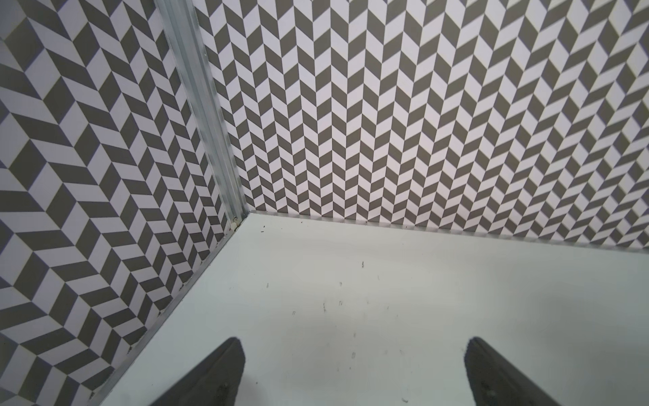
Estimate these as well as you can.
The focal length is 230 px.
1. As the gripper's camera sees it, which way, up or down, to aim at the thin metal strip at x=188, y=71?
Up
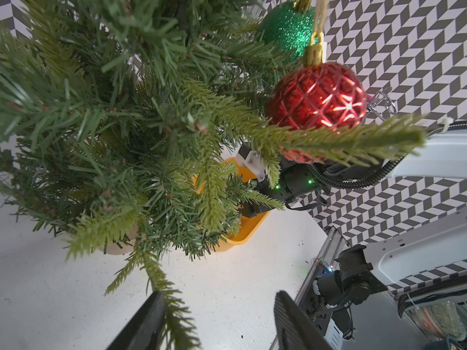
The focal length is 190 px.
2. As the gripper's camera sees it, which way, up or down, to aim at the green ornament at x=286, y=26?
Up
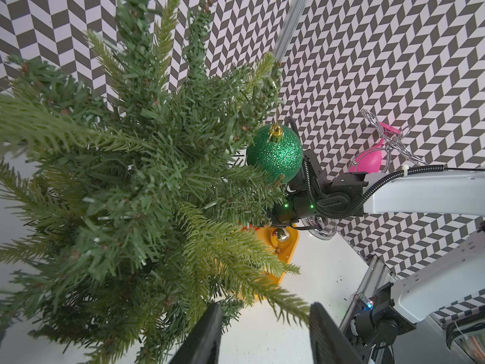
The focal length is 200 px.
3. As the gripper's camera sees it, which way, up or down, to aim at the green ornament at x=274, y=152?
Up
